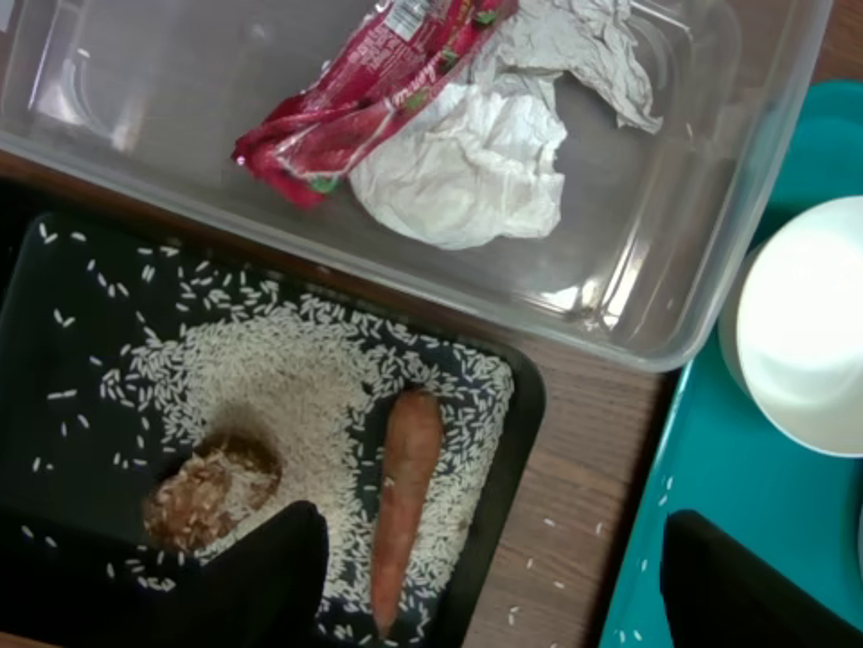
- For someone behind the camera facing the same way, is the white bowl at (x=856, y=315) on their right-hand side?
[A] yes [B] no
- [A]
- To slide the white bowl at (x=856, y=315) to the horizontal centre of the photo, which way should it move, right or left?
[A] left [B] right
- [A]
